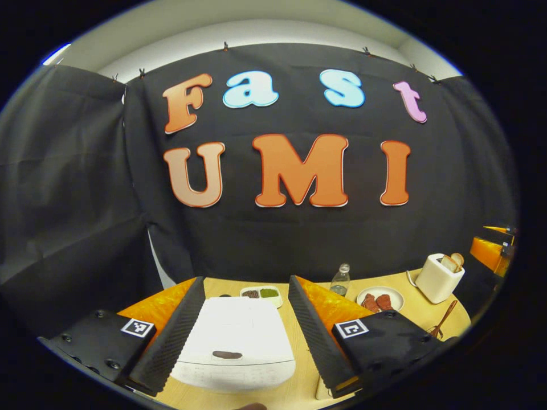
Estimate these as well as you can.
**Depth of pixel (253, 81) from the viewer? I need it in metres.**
0.638 metres.

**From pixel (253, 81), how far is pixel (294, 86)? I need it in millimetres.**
188 millimetres.

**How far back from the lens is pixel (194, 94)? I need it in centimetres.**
69.0 centimetres.

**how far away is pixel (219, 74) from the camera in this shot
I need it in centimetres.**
64.9 centimetres.

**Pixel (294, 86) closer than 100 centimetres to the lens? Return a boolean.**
True

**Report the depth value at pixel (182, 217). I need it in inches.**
35.2 inches.

